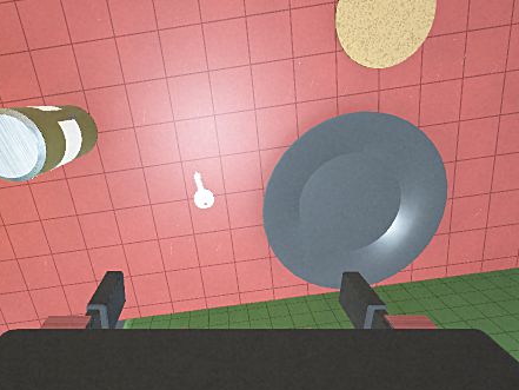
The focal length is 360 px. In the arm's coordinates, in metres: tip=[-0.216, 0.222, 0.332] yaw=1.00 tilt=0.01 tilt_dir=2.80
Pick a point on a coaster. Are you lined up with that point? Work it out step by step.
Coaster: at (383, 30)
Where the gripper would land: (219, 170)
Error right in the image: about 0.159 m
Error up in the image: about 0.141 m
Image right, in the arm's axes = (cos(yaw), sin(yaw)) = (cos(1.00), sin(1.00)) = (0.540, 0.841)
Image up, in the arm's axes = (-sin(yaw), cos(yaw)) = (-0.841, 0.540)
Move = error right * image right + error up * image up = 0.159 * (0.540, 0.841) + 0.141 * (-0.841, 0.540) = (-0.033, 0.210) m
New position = tip + move = (-0.216, 0.222) + (-0.033, 0.210) = (-0.249, 0.432) m
Length of the move = sqrt((-0.033)^2 + 0.210^2) = 0.213 m
Lined up (within 0.02 m)? 0.213 >= 0.02, so no
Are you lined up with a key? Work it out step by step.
Key: at (203, 193)
Where the gripper would land: (219, 170)
Error right in the image: about -0.019 m
Error up in the image: about -0.026 m
Image right, in the arm's axes = (cos(yaw), sin(yaw)) = (cos(1.00), sin(1.00)) = (0.540, 0.841)
Image up, in the arm's axes = (-sin(yaw), cos(yaw)) = (-0.841, 0.540)
Move = error right * image right + error up * image up = -0.019 * (0.540, 0.841) + (-0.026) * (-0.841, 0.540) = (0.012, -0.030) m
New position = tip + move = (-0.216, 0.222) + (0.012, -0.030) = (-0.204, 0.192) m
Length of the move = sqrt(0.012^2 + (-0.030)^2) = 0.032 m
Lined up (within 0.02 m)? 0.032 >= 0.02, so no
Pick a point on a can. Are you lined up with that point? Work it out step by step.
Can: at (32, 139)
Where the gripper would land: (219, 170)
Error right in the image: about -0.138 m
Error up in the image: about 0.046 m
Image right, in the arm's axes = (cos(yaw), sin(yaw)) = (cos(1.00), sin(1.00)) = (0.540, 0.841)
Image up, in the arm's axes = (-sin(yaw), cos(yaw)) = (-0.841, 0.540)
Move = error right * image right + error up * image up = -0.138 * (0.540, 0.841) + 0.046 * (-0.841, 0.540) = (-0.113, -0.091) m
New position = tip + move = (-0.216, 0.222) + (-0.113, -0.091) = (-0.329, 0.131) m
Length of the move = sqrt((-0.113)^2 + (-0.091)^2) = 0.145 m
Lined up (within 0.02 m)? 0.145 >= 0.02, so no
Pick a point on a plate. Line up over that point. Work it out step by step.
Plate: at (354, 198)
Where the gripper would land: (219, 170)
Error right in the image: about 0.156 m
Error up in the image: about -0.030 m
Image right, in the arm's axes = (cos(yaw), sin(yaw)) = (cos(1.00), sin(1.00)) = (0.540, 0.841)
Image up, in the arm's axes = (-sin(yaw), cos(yaw)) = (-0.841, 0.540)
Move = error right * image right + error up * image up = 0.156 * (0.540, 0.841) + (-0.030) * (-0.841, 0.540) = (0.109, 0.115) m
New position = tip + move = (-0.216, 0.222) + (0.109, 0.115) = (-0.107, 0.337) m
Length of the move = sqrt(0.109^2 + 0.115^2) = 0.158 m
Lined up to begin with (within 0.02 m)? 0.158 >= 0.02, so no
